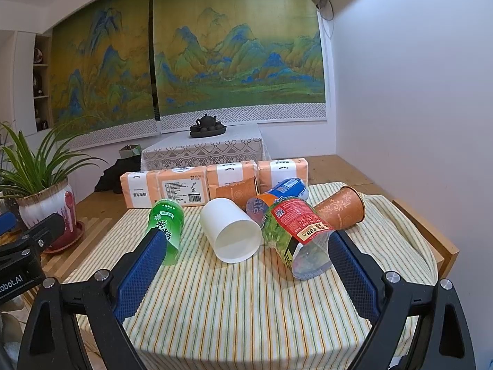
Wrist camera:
If a laser pointer held at the brown cup seen at (342, 209) put its dot on the white cup seen at (234, 236), in which direction across the image was it shining, right or left? Answer: left
To centre the brown cup seen at (342, 209) by extending the frame, which side should I extend, left or right? Answer: right
